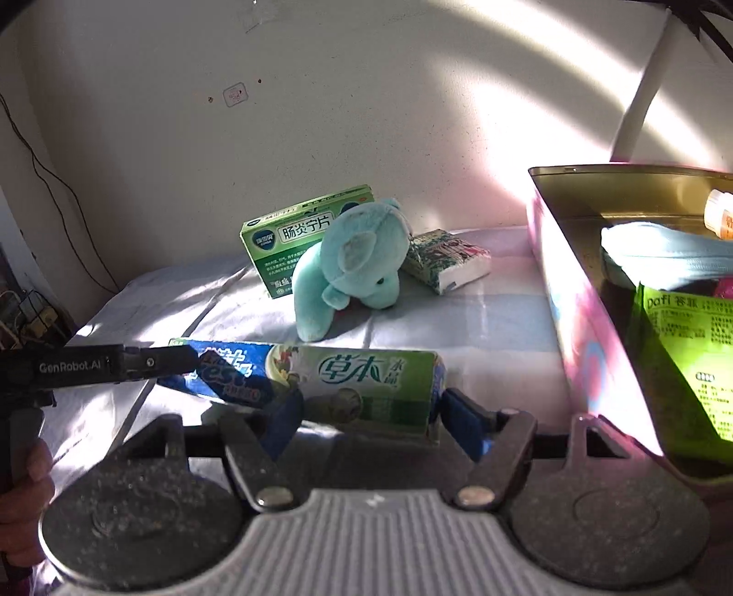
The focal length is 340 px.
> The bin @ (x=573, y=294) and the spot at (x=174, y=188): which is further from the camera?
The spot at (x=174, y=188)
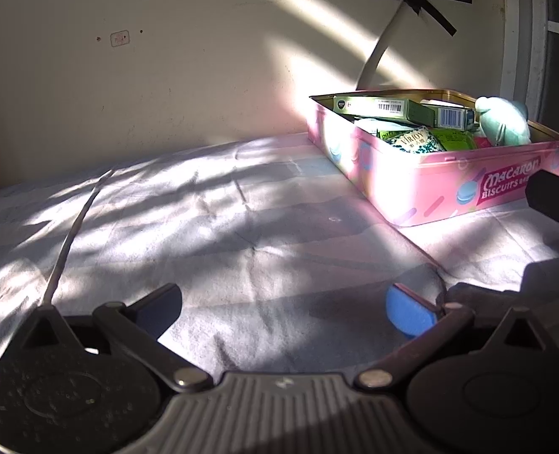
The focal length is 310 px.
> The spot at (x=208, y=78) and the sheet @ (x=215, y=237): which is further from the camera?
The spot at (x=208, y=78)
